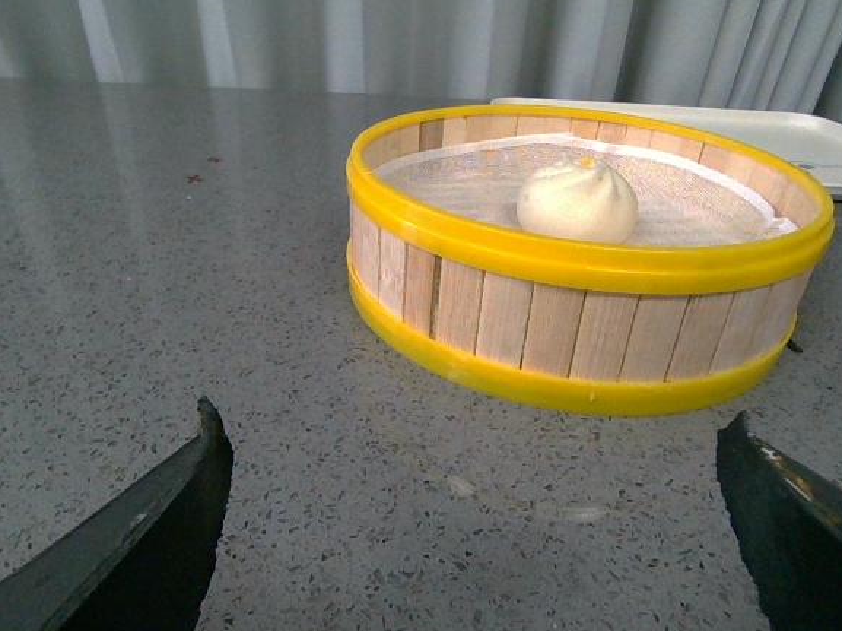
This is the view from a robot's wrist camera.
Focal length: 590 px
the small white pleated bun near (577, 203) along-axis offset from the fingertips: 17cm
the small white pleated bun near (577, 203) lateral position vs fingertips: Right by 6cm
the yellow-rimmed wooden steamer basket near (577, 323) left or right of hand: Right
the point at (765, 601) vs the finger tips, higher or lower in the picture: Lower
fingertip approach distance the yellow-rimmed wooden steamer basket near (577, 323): 9cm
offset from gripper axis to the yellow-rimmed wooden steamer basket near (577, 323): Right by 5cm / down by 3cm
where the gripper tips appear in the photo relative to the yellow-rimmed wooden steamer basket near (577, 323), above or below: Below
